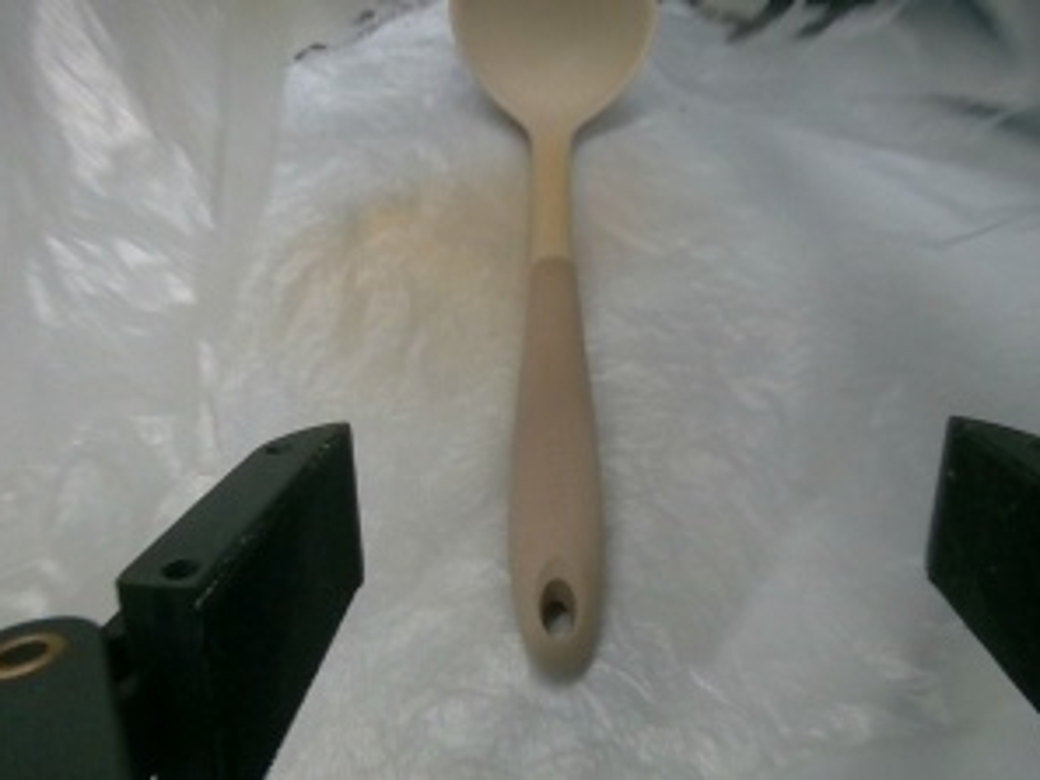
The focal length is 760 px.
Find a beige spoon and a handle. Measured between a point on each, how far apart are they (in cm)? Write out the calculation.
Beige spoon: at (555, 50), depth ≈ 31.1 cm
Handle: at (555, 459), depth ≈ 19.3 cm
Difference in the image plane ≈ 16.2 cm
Depth difference = 31.1 − 19.3 = 11.8 cm
Distance = √(difference in the image plane² + depth difference²) = √(16.2² + 11.8²) = 20.0 cm
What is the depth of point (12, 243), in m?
0.247
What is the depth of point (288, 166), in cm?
28.5
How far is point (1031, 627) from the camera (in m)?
0.082
